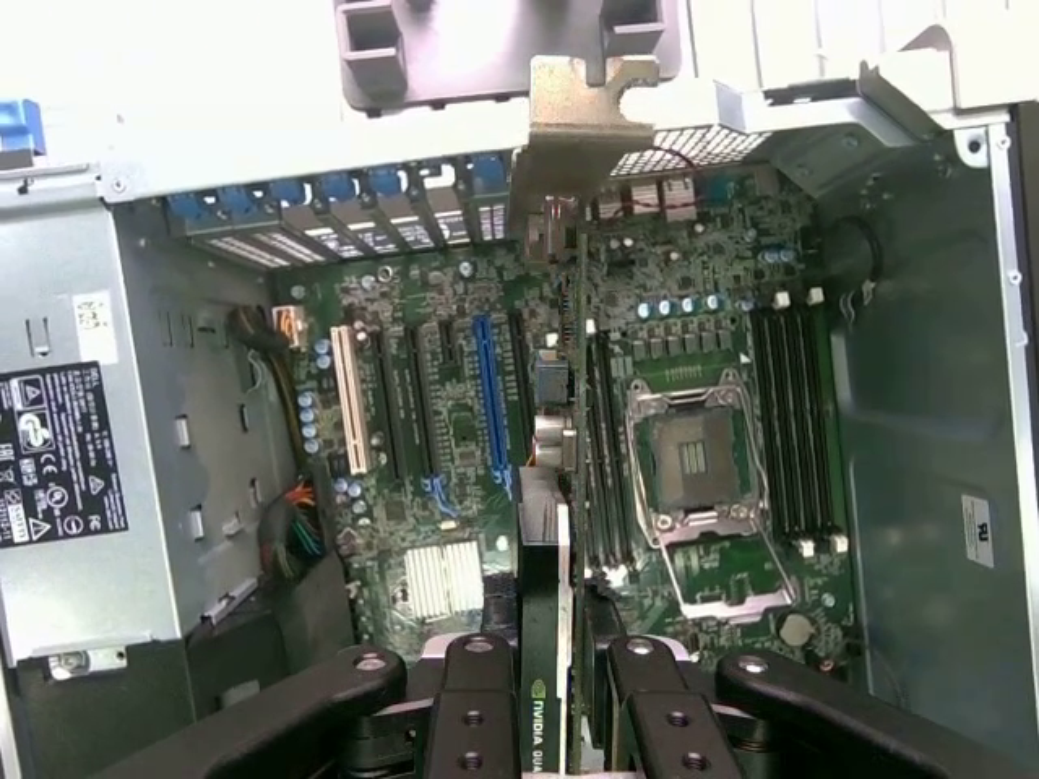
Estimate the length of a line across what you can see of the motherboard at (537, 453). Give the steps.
True span ≈ 31.2 cm
Opposite edges: (323, 482), (835, 413)
Span in the image = √((835 − 323)² + (482 − 413)²) = 517 px
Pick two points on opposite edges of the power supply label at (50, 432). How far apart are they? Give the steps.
True span ≈ 6.4 cm
Opposite edges: (42, 368), (64, 539)
Span in the image = √((64 − 42)² + (539 − 368)²) = 172 px
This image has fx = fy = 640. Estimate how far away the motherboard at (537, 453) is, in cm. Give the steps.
Distance = focal length × true span ÷ span in the image = 640 × 31.2 ÷ 517 = 38.6 cm
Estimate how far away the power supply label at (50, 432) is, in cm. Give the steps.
Distance = focal length × true span ÷ span in the image = 640 × 6.4 ÷ 172 = 23.8 cm
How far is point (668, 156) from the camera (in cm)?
31.2
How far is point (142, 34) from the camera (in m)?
0.39
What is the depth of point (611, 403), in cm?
38.4
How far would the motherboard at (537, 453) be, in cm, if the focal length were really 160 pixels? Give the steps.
Distance = focal length × true span ÷ span in the image = 160 × 31.2 ÷ 517 = 9.7 cm
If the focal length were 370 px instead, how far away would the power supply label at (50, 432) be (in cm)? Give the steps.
Distance = focal length × true span ÷ span in the image = 370 × 6.4 ÷ 172 = 13.8 cm
